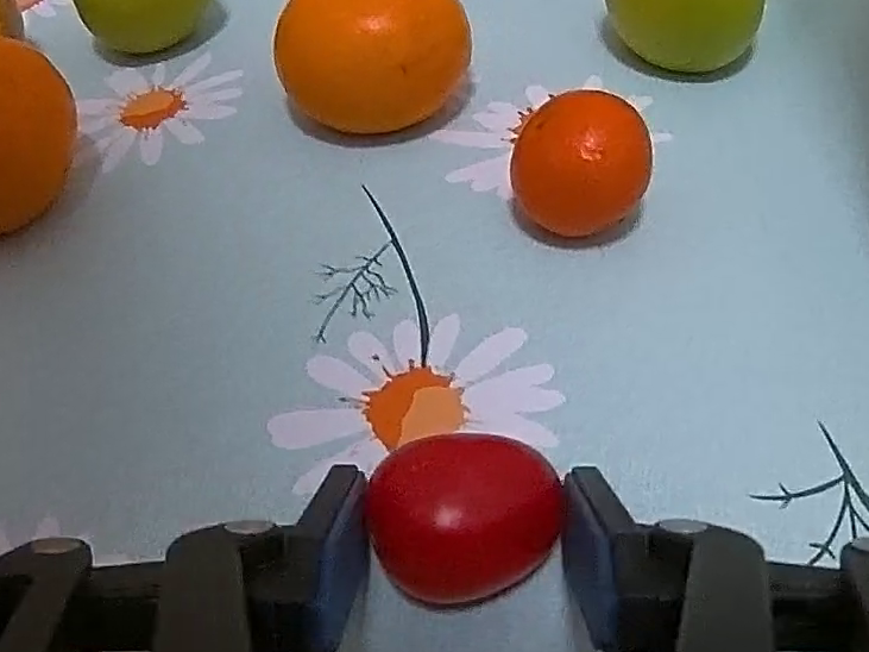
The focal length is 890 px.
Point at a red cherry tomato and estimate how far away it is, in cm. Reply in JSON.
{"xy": [465, 534], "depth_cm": 14.1}
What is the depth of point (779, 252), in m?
0.217
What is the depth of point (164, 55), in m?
0.303
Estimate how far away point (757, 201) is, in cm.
23.1
